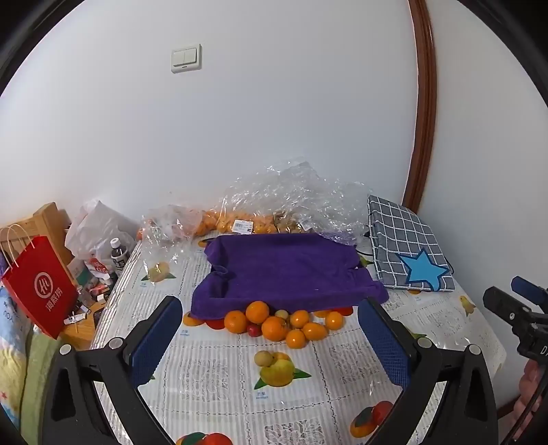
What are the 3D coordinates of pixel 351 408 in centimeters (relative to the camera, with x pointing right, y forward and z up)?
(11.8, 21.7, -25.1)

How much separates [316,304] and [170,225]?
39.5cm

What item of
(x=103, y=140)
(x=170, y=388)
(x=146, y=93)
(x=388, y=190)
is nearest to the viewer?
(x=170, y=388)

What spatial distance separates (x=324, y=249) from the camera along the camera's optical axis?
0.53 metres

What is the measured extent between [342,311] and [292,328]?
109 mm

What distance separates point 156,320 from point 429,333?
46.3 centimetres

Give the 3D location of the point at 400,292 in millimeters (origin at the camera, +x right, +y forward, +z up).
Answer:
(301, 410, -127)

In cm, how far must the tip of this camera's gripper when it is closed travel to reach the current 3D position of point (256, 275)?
33.0

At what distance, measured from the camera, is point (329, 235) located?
1.748ft

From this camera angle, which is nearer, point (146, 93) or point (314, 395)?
point (314, 395)

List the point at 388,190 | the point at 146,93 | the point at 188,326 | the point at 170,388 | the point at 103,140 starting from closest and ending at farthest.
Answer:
the point at 170,388, the point at 188,326, the point at 146,93, the point at 103,140, the point at 388,190

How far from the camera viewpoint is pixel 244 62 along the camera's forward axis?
438mm

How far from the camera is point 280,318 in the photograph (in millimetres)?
335

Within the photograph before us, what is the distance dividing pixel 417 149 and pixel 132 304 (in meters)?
1.00

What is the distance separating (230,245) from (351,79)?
62.4cm

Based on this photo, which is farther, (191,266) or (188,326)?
(191,266)

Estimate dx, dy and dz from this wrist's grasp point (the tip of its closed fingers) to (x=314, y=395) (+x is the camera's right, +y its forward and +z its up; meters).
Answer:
(0.065, 0.111, -0.198)

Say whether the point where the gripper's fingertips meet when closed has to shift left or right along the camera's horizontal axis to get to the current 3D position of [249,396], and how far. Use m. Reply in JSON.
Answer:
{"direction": "left", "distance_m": 0.031}

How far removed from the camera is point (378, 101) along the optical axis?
1.730 ft

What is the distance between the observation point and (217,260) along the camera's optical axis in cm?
44.9

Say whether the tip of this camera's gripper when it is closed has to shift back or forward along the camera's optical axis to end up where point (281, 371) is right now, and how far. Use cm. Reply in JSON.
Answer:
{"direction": "forward", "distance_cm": 14.6}

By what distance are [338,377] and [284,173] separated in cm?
54.1

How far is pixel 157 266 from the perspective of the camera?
1.439 ft

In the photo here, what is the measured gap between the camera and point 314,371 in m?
0.28

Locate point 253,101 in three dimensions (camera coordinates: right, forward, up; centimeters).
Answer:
(-4.9, 50.9, 38.7)

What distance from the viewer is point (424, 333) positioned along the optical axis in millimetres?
307

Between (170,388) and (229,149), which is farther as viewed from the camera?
(229,149)
